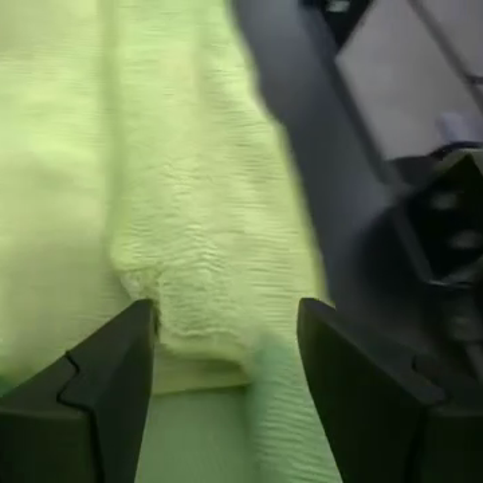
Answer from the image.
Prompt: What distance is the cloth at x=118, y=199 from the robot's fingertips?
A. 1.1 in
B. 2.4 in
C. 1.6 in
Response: B.

